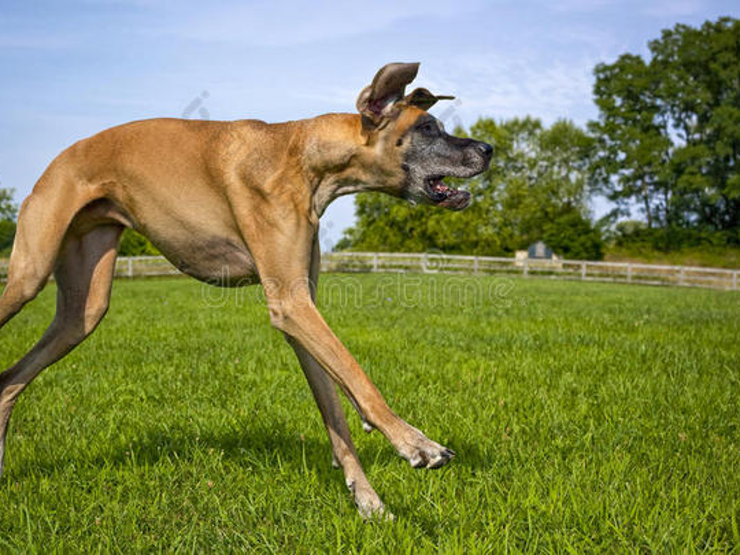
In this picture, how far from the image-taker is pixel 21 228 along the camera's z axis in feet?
10.3

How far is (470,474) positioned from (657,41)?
50.9 metres

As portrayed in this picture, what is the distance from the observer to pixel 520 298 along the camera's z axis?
14.8 m

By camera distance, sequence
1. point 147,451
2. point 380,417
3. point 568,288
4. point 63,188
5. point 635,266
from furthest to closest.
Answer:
1. point 635,266
2. point 568,288
3. point 147,451
4. point 63,188
5. point 380,417

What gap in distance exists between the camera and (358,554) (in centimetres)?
244

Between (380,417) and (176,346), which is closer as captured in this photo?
(380,417)

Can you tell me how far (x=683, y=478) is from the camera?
3.22 metres

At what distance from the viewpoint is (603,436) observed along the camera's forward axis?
12.8 ft

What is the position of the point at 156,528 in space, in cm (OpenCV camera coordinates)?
(-100, 117, 273)

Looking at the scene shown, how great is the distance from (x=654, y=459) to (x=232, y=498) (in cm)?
243

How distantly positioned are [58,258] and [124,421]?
1559 mm

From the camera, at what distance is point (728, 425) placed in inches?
164

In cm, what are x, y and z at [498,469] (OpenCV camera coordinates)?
(72, 108, 329)

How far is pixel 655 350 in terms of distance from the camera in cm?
692

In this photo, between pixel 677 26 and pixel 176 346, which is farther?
pixel 677 26

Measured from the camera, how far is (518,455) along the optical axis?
351 cm

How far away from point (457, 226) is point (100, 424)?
39898 mm

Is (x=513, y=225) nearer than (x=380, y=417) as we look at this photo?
No

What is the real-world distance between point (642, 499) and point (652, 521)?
0.18m

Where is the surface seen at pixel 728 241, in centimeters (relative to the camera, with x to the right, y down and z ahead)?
(2560, -255, 4206)

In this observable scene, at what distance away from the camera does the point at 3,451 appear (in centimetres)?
324

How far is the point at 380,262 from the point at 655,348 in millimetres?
27263

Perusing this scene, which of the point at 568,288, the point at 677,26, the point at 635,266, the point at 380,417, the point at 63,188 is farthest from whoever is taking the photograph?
the point at 677,26
